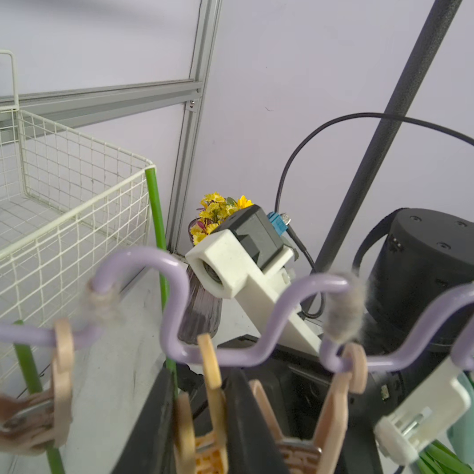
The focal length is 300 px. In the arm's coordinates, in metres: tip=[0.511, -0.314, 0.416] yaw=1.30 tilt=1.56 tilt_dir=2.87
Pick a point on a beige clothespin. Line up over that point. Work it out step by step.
Beige clothespin: pixel (312, 456)
Spot straight below the gripper: (203, 386)
Offset right in the image: about 0.044 m
Offset up in the image: about -0.003 m
Image right, in the arm's axes = (cos(yaw), sin(yaw)) = (cos(1.30), sin(1.30)) = (0.267, 0.964)
Image up, in the arm's axes = (-sin(yaw), cos(yaw)) = (-0.964, 0.267)
Move = offset right * image right + offset up * image up = 0.044 * (0.267, 0.964) + (-0.003) * (-0.964, 0.267) = (0.015, 0.042) m
New position = tip + move = (0.511, -0.314) + (0.015, 0.042) = (0.526, -0.272) m
Length of the move = sqrt(0.015^2 + 0.042^2) = 0.045 m
Already lined up (within 0.02 m)? 0.045 >= 0.02, so no
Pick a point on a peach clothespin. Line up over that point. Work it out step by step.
Peach clothespin: pixel (199, 464)
Spot straight below the gripper: (203, 386)
Offset right in the image: about 0.000 m
Offset up in the image: about -0.016 m
Image right, in the arm's axes = (cos(yaw), sin(yaw)) = (cos(1.30), sin(1.30)) = (0.267, 0.964)
Image up, in the arm's axes = (-sin(yaw), cos(yaw)) = (-0.964, 0.267)
Move = offset right * image right + offset up * image up = 0.000 * (0.267, 0.964) + (-0.016) * (-0.964, 0.267) = (0.015, -0.004) m
New position = tip + move = (0.511, -0.314) + (0.015, -0.004) = (0.526, -0.318) m
Length of the move = sqrt(0.015^2 + (-0.004)^2) = 0.016 m
Already lined up (within 0.02 m)? 0.016 < 0.02, so yes
